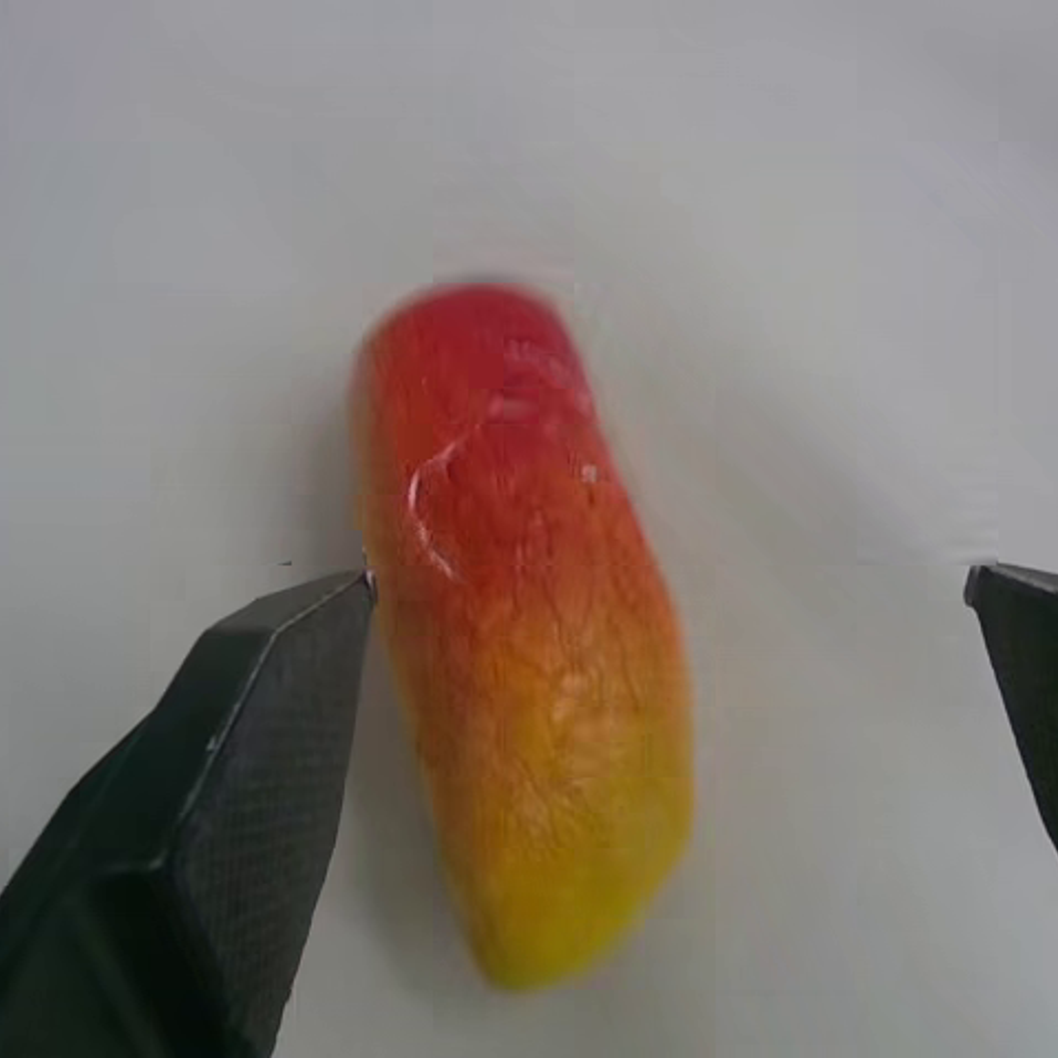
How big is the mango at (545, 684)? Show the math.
Physical size ≈ 11.8 cm
Edges: (438, 291), (614, 938)
Apparent size = √((614 − 438)² + (938 − 291)²) = 671 px
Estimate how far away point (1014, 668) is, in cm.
9.3
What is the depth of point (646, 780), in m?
0.13
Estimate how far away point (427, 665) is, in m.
0.14
